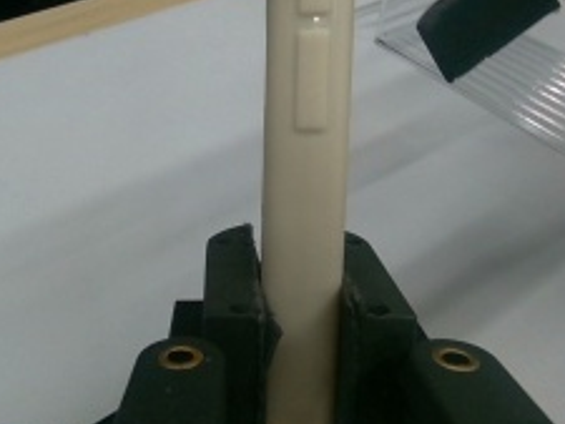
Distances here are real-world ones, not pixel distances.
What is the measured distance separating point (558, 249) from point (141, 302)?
185mm

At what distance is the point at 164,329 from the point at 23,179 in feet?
0.383

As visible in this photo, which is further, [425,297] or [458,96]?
[458,96]

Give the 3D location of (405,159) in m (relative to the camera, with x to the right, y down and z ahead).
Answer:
(0.063, -0.027, 0.291)

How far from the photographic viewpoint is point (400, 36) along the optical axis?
1.249ft

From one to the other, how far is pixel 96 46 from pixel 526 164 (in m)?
0.270

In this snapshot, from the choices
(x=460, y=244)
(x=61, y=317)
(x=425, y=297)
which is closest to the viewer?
(x=61, y=317)

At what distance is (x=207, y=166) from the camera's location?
27.7 centimetres

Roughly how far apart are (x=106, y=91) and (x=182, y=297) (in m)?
0.160

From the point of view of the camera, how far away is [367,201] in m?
0.267

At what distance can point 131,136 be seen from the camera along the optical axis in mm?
290

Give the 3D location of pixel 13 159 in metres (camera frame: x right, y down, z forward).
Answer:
(-0.138, -0.027, 0.271)

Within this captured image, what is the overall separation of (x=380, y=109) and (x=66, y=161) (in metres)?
0.177

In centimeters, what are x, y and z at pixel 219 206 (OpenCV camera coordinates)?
(-3.0, -0.2, 25.7)

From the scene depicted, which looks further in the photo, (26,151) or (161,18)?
(161,18)

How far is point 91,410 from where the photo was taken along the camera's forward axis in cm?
18.2

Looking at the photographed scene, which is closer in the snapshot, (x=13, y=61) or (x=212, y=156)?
(x=212, y=156)

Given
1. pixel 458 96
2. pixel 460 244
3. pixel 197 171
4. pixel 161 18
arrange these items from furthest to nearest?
pixel 161 18 > pixel 458 96 > pixel 197 171 > pixel 460 244

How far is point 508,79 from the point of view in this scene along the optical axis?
0.353m

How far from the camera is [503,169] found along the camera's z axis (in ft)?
0.954

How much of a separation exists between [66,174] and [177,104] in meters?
0.080

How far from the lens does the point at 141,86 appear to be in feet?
1.064

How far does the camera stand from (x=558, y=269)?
0.244m
